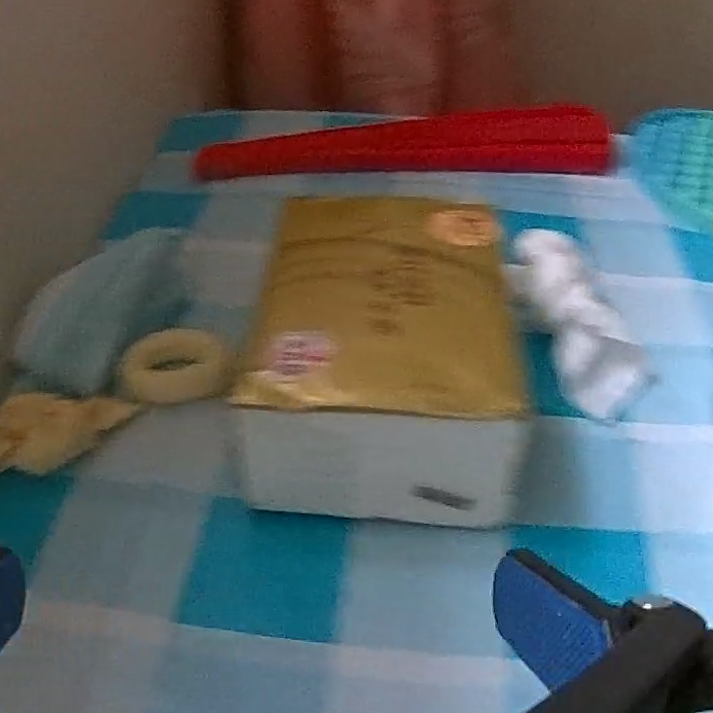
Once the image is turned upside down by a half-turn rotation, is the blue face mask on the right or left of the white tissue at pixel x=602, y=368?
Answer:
right
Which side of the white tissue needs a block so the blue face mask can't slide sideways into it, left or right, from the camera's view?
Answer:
left
